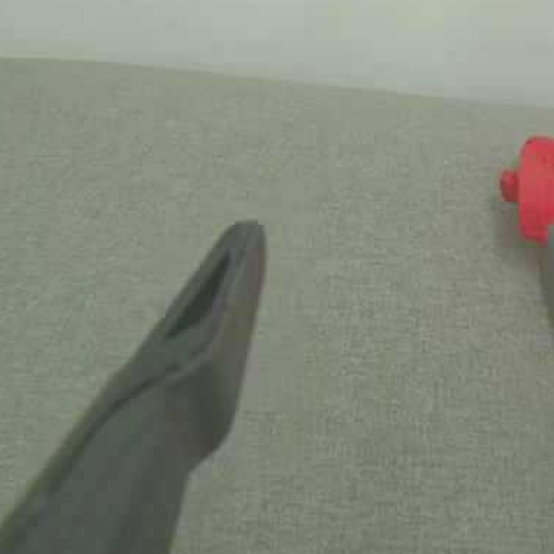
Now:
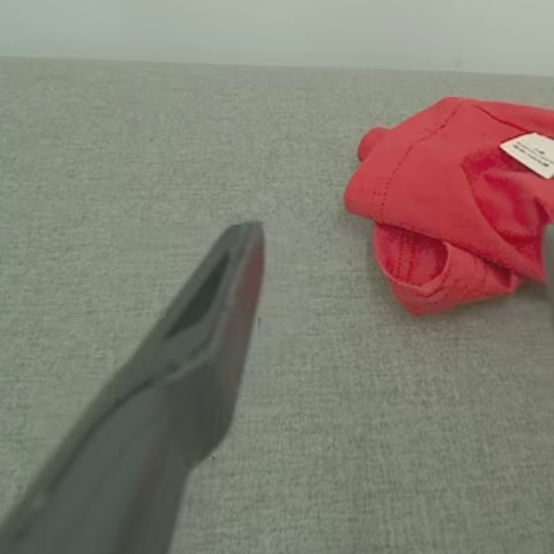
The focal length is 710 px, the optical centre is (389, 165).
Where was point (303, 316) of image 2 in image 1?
[488, 330]
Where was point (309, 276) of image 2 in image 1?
[490, 294]
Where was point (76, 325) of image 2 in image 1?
[290, 316]
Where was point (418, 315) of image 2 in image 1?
out of view
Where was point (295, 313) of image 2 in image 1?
[480, 327]
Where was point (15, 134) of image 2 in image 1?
[219, 142]
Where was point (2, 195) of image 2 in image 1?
[215, 195]
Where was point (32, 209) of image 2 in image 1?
[242, 210]
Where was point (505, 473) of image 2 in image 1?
out of view
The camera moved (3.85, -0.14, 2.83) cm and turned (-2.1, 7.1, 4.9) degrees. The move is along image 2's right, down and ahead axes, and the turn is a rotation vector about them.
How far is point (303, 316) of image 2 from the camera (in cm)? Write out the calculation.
Same point in image 1: (488, 330)
Lens distortion: small
With the camera's turn undone = (488, 330) rotated by (2.1, -7.1, -4.9) degrees = (411, 296)
Disparity in x = 411 − 303 = 108 px
Pixels from centre = 411 − 389 = 22 px
Depth = (focal length × move right − pixels from centre × move ahead) / disparity = (710 × 3.85 − 22 × 2.83) / 108 = (2733.5 − 62.26) / 108 = 2671.24 / 108 = 24.7 cm
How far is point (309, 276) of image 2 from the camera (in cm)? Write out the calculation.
Same point in image 1: (490, 294)
Lens distortion: small
With the camera's turn undone = (490, 294) rotated by (2.1, -7.1, -4.9) degrees = (410, 261)
Disparity in x = 410 − 309 = 101 px
Pixels from centre = 410 − 389 = 21 px
Depth = (focal length × move right − pixels from centre × move ahead) / disparity = (710 × 3.85 − 21 × 2.83) / 101 = (2733.5 − 59.43) / 101 = 2674.07 / 101 = 26.5 cm
